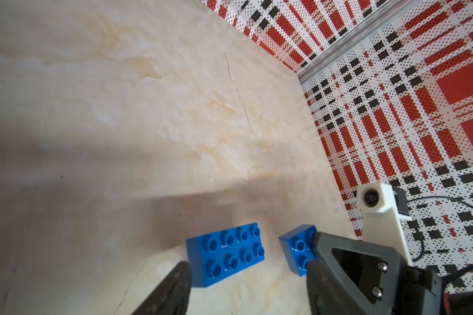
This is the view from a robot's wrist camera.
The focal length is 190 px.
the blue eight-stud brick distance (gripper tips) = 2.1 inches.
